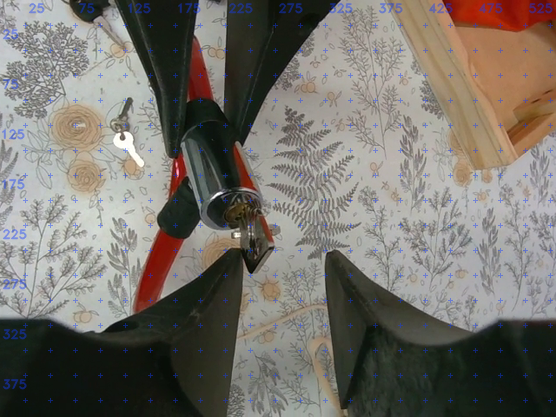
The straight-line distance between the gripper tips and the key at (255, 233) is 0.8 inches.
